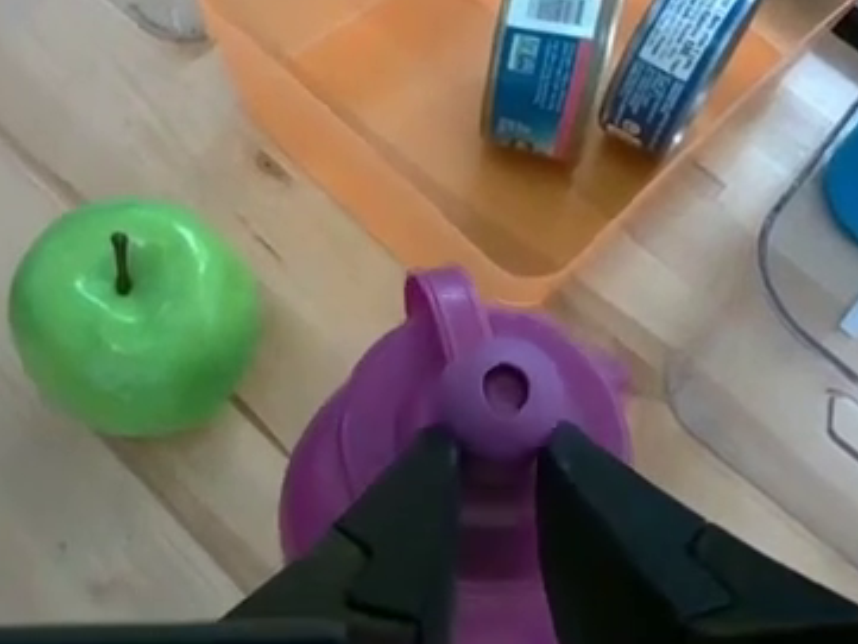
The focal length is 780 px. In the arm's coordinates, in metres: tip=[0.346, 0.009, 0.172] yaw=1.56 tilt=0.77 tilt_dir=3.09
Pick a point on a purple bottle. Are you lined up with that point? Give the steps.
Purple bottle: pixel (497, 538)
Where the gripper would land if lowered vertically: (512, 466)
Error right in the image ~ -0.001 m
Error up in the image ~ -0.009 m
Image right, in the arm's axes = (cos(yaw), sin(yaw)) = (cos(1.56), sin(1.56)) = (0.011, 1.000)
Image up, in the arm's axes = (-sin(yaw), cos(yaw)) = (-1.000, 0.011)
Move = error right * image right + error up * image up = -0.001 * (0.011, 1.000) + (-0.009) * (-1.000, 0.011) = (0.009, -0.001) m
Goal = tip + move = (0.346, 0.009) + (0.009, -0.001) = (0.355, 0.008) m
Distance to move = sqrt(0.009**2 + (-0.001)**2) = 0.009 m
Lined up (within 0.02 m)? 0.009 < 0.02, so yes
